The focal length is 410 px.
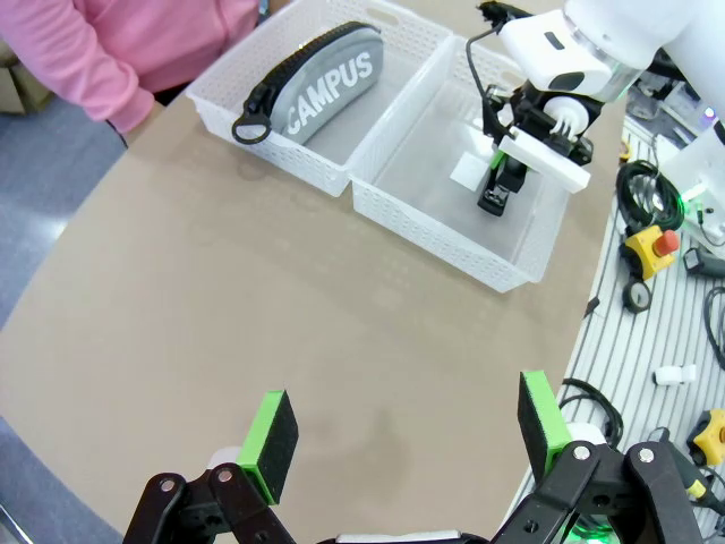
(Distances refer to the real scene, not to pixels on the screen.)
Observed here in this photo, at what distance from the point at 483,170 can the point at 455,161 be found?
0.120ft

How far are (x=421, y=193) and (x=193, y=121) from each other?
0.307 metres

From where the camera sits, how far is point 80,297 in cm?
38.6

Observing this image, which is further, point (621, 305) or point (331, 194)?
point (621, 305)

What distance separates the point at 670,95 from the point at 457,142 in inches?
96.28

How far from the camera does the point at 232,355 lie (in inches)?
15.28

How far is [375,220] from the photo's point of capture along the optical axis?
0.448 meters

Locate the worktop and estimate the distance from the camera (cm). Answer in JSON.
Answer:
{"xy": [204, 341], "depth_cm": 38.9}

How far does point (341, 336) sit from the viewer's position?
1.333 ft

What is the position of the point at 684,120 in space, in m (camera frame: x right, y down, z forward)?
(1.980, -0.978, 1.845)

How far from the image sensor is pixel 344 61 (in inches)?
17.83

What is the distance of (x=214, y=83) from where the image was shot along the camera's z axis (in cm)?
42.6

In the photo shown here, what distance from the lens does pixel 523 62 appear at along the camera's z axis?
273 mm

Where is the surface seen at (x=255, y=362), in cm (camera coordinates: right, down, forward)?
(-10.6, 8.1, 38.8)

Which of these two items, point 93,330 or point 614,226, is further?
point 614,226

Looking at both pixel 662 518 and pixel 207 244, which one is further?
pixel 207 244

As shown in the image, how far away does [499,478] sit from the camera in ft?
1.219

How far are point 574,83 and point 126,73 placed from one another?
54.4cm
